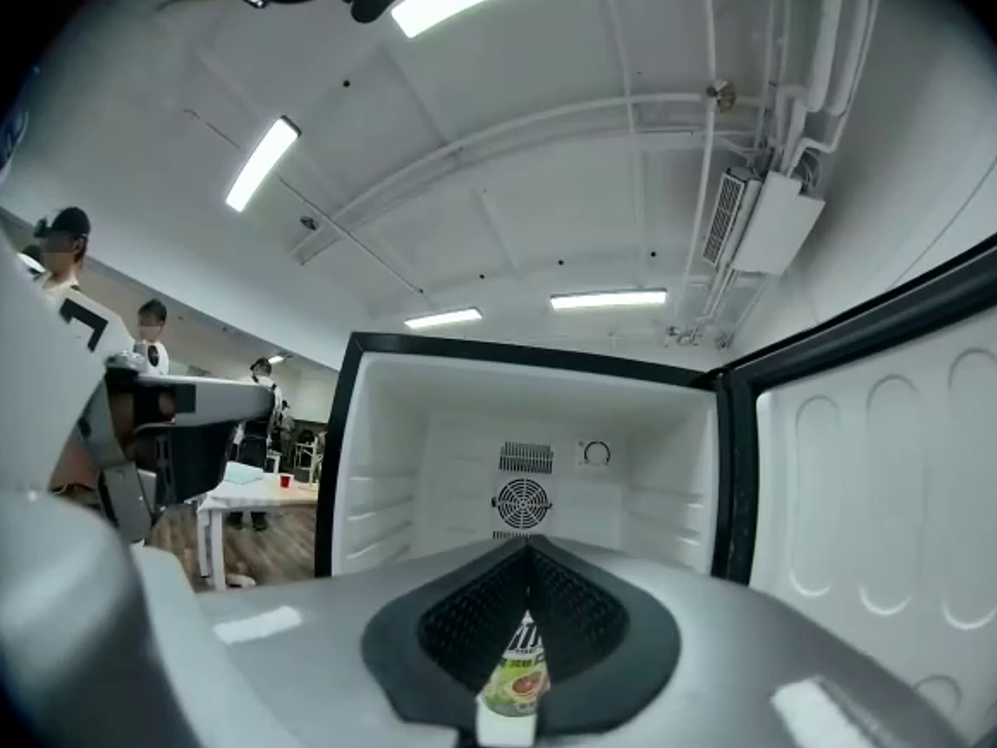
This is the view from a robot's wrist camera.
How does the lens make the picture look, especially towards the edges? Curved and distorted, with dark corners
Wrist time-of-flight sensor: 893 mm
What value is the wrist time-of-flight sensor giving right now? The wrist time-of-flight sensor reads 893 mm.
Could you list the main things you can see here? I can see a gripper holding a container with a fruit picture on its label, a small white-lined fridge, ceiling lights, pipes, a table with a red cup, and a few people.
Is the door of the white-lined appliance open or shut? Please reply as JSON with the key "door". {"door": "open"}
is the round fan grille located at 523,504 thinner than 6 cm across Nope.
